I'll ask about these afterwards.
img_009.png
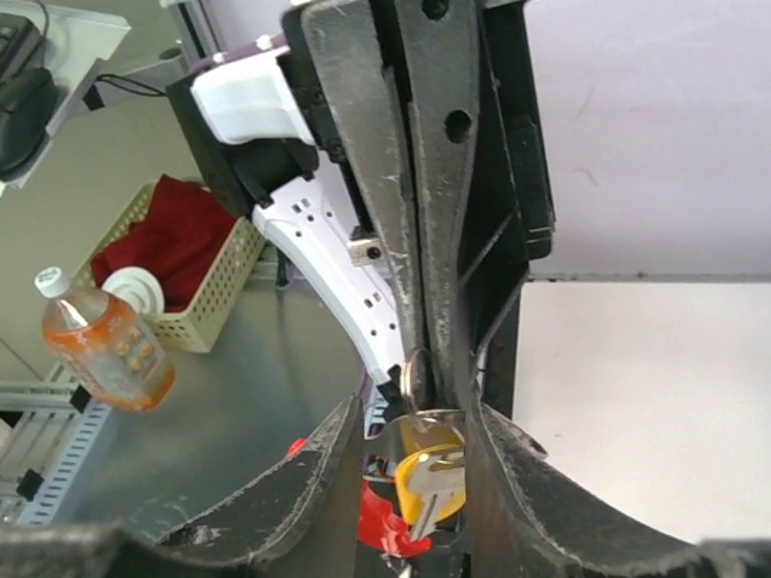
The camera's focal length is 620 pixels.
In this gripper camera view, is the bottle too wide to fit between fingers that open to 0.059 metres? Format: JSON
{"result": true}
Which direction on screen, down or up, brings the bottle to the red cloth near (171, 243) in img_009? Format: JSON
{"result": "up"}
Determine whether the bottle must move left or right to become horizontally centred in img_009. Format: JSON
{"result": "right"}
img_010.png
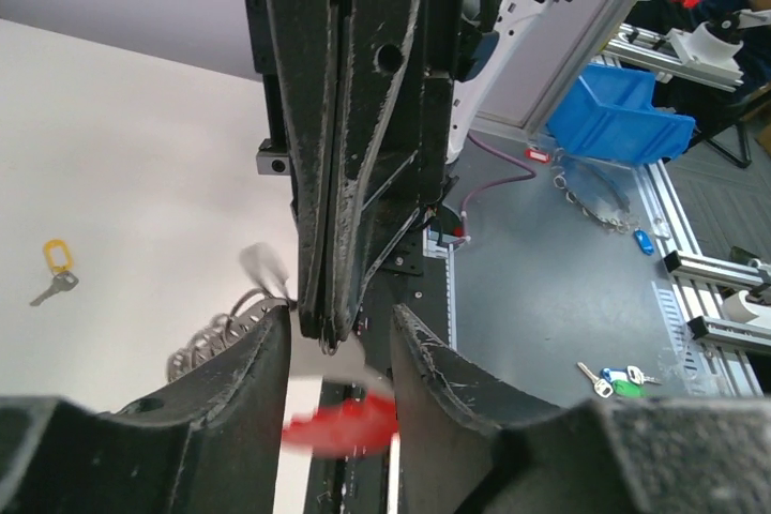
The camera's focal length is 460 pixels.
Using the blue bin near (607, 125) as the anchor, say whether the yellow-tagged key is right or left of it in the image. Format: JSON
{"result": "left"}
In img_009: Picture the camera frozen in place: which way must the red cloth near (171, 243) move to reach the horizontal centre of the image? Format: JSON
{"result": "right"}
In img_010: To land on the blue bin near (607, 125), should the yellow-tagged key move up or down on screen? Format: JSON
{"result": "up"}
